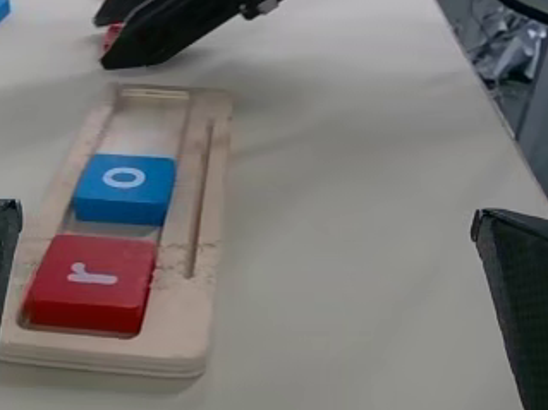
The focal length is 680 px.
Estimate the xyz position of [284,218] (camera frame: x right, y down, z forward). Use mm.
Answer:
(3, 5, 232)

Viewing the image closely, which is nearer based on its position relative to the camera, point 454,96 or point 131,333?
point 131,333

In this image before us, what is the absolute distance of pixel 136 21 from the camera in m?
0.306

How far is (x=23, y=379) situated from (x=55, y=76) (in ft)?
0.621

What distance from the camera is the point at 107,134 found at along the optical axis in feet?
0.858

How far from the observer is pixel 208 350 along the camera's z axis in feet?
0.553

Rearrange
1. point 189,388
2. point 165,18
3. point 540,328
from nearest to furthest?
point 540,328 → point 189,388 → point 165,18

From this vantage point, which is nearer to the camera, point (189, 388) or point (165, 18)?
point (189, 388)

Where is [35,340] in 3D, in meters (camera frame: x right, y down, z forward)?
(-0.059, 0.034, 0.162)

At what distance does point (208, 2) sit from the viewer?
30.4 cm

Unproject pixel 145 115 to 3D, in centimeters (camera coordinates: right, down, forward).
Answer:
(-5.4, -3.7, 27.6)

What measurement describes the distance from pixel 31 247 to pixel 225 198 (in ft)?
0.236

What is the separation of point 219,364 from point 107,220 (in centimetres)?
6.6

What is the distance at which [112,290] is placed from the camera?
0.172 m

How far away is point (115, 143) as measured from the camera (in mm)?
256

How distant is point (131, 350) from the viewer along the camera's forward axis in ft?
0.532

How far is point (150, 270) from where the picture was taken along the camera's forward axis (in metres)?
0.183

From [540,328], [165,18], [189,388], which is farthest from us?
[165,18]

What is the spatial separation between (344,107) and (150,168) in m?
0.110

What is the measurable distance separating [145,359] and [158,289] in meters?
0.024

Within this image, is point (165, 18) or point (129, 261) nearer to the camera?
point (129, 261)

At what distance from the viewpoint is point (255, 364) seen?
0.569 feet

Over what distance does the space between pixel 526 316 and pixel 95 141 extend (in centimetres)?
19.4
